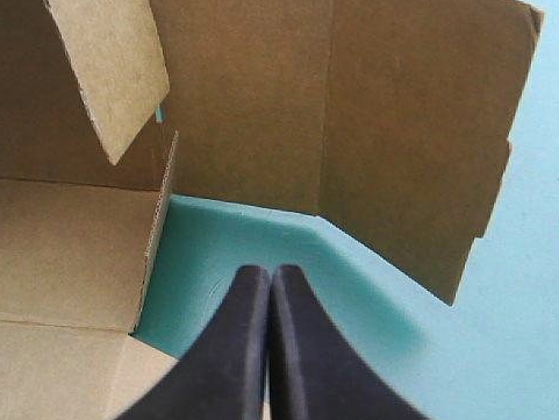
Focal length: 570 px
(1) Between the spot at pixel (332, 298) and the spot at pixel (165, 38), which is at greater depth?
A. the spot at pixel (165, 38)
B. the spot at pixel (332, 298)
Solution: B
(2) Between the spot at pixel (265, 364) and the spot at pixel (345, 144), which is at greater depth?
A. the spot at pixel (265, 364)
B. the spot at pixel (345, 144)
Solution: B
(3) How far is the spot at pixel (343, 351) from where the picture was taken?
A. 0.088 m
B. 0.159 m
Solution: A
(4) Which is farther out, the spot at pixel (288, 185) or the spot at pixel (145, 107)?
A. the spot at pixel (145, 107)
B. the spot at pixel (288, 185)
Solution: B
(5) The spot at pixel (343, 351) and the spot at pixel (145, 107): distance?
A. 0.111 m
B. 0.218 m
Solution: B
